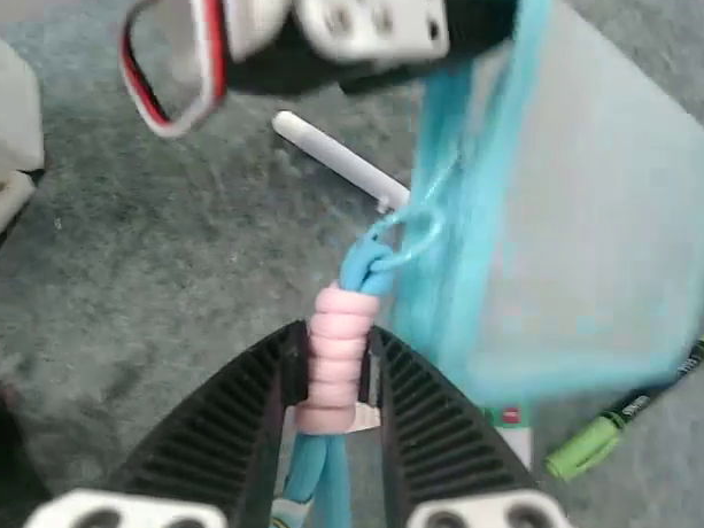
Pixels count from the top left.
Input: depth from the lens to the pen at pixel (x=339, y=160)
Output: roughly 24.8 centimeters
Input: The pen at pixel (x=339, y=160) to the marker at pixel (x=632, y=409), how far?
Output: roughly 21.1 centimeters
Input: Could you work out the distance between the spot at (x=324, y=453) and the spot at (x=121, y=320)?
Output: roughly 14.1 centimeters
